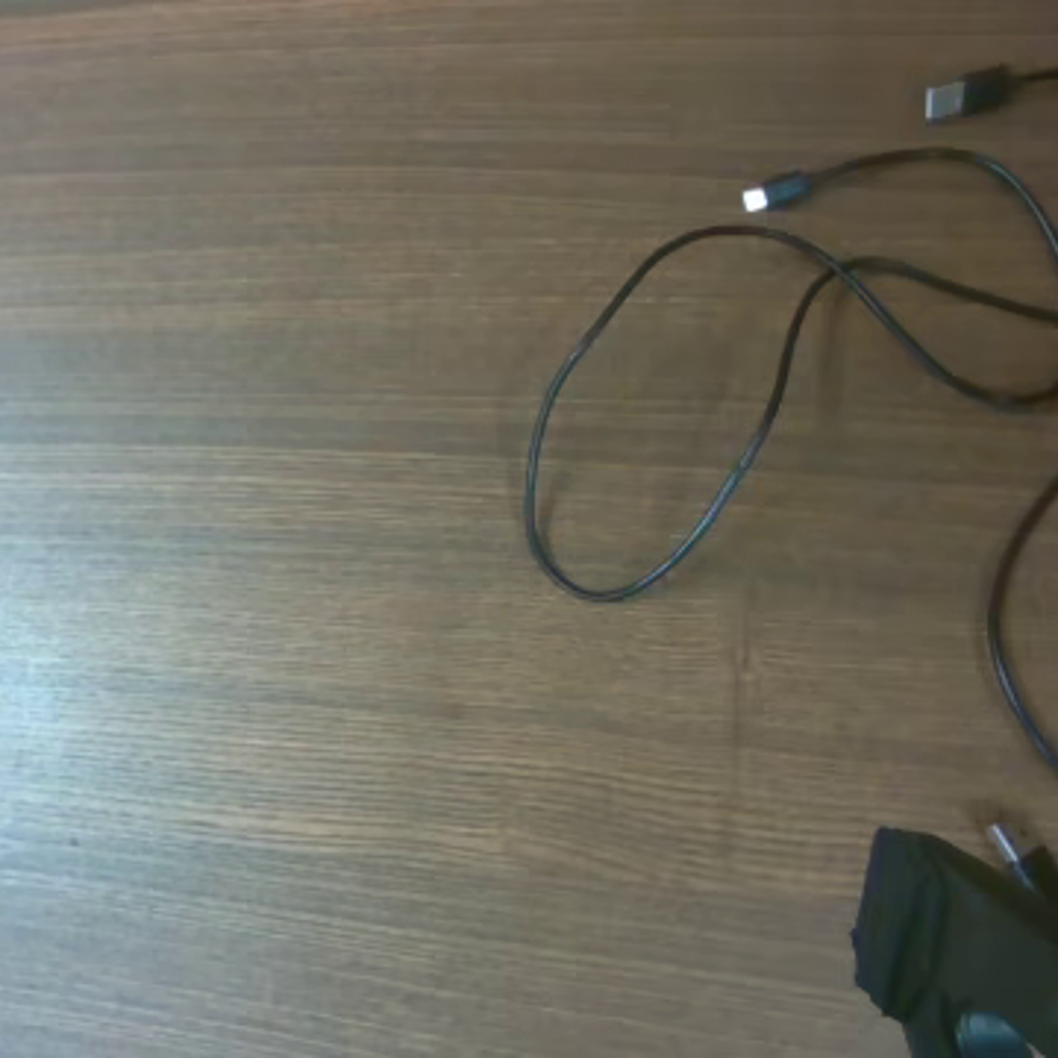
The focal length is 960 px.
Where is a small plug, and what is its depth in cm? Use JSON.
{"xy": [980, 89], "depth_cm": 37.7}
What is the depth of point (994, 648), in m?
0.32
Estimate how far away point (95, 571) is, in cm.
38.3
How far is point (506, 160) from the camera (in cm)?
40.9
